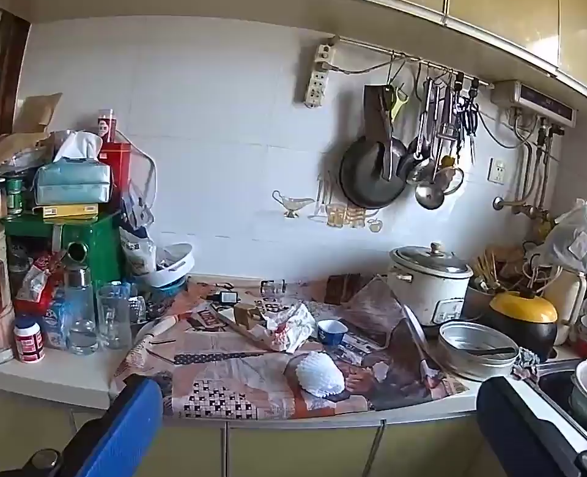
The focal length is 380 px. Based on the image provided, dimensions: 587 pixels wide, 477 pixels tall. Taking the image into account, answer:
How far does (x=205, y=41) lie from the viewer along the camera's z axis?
979mm

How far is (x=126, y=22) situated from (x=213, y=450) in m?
1.167

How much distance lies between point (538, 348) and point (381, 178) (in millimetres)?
683

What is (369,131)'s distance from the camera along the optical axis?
1047mm

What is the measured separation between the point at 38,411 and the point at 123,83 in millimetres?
893

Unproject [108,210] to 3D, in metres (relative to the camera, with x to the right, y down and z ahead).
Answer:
(-0.490, -0.082, 0.911)

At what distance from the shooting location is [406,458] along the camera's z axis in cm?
76.2

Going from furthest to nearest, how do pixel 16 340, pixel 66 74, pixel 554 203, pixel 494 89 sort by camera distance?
pixel 554 203, pixel 494 89, pixel 66 74, pixel 16 340

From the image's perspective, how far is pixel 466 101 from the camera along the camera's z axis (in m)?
1.055

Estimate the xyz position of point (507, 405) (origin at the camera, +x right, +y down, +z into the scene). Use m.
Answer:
(0.059, 0.045, 0.084)

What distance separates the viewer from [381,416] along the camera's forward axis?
693mm

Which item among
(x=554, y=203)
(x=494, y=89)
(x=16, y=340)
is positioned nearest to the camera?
(x=16, y=340)

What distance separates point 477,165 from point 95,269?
4.005 feet

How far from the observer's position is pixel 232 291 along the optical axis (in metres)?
1.149

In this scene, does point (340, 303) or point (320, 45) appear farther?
point (340, 303)

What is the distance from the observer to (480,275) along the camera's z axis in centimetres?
115.1

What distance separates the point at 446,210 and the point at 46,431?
52.48 inches

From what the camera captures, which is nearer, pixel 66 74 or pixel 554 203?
pixel 66 74

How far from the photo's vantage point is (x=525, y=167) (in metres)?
1.199

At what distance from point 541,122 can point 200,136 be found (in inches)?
45.85

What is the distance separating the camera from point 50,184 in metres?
0.764

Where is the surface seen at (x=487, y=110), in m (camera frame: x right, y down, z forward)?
(0.664, -0.461, 1.137)
